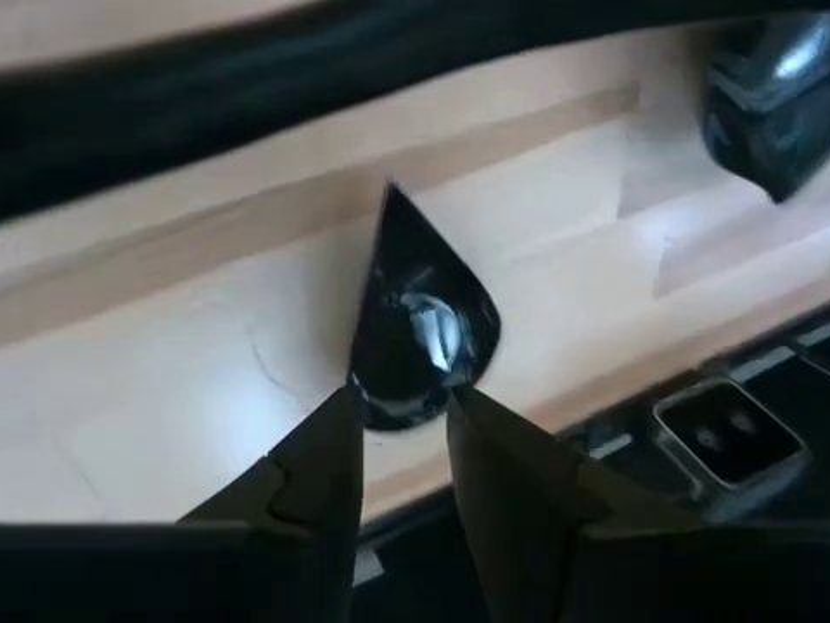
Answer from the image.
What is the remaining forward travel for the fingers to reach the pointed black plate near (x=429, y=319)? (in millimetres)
34 mm.
